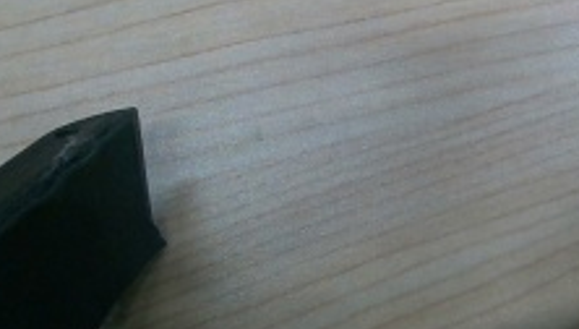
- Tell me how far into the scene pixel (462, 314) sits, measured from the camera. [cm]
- That's 9.1 centimetres.
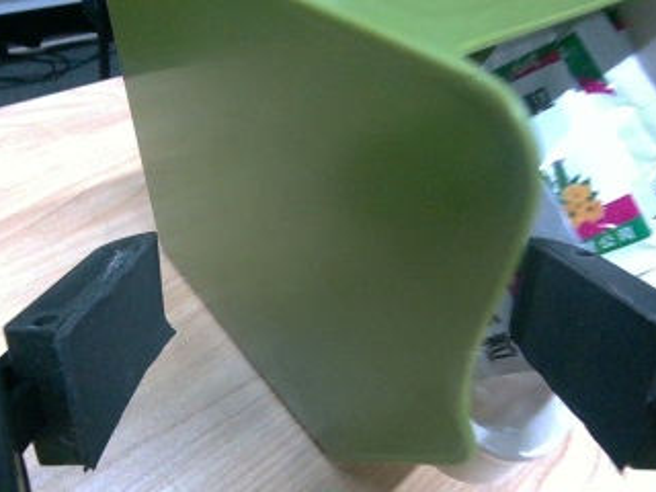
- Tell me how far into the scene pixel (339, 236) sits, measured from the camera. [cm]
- That's 8.4 centimetres.
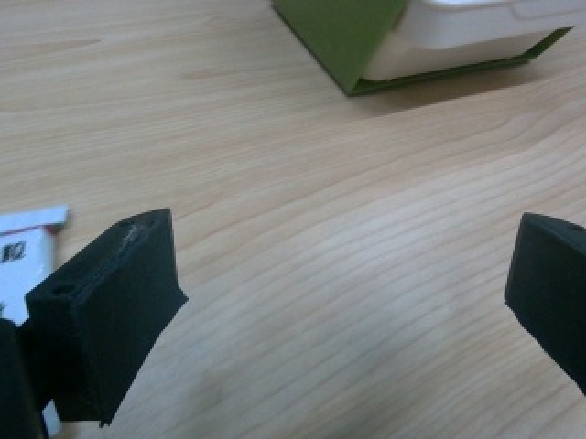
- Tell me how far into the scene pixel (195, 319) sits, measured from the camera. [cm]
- That's 13.0 centimetres.
